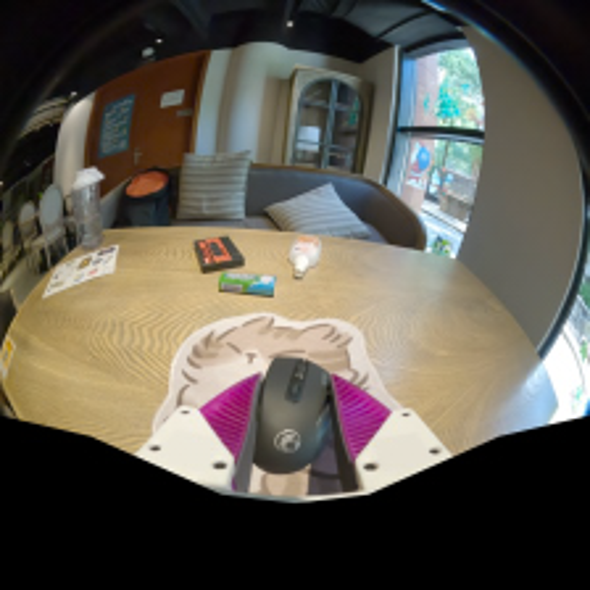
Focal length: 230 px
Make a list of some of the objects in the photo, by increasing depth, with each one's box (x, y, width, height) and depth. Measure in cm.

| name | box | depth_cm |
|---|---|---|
| cartoon mouse pad | [153, 313, 247, 182] | 24.6 |
| green blue box | [219, 271, 58, 27] | 34.1 |
| black orange box | [195, 237, 50, 37] | 41.0 |
| white plastic bottle | [290, 234, 31, 45] | 43.3 |
| black orange bag | [119, 169, 52, 58] | 99.5 |
| striped pillow | [176, 150, 74, 69] | 118.1 |
| striped pillow | [266, 184, 103, 53] | 121.6 |
| gray sofa | [100, 163, 327, 87] | 124.5 |
| glass door cabinet | [284, 68, 85, 106] | 173.1 |

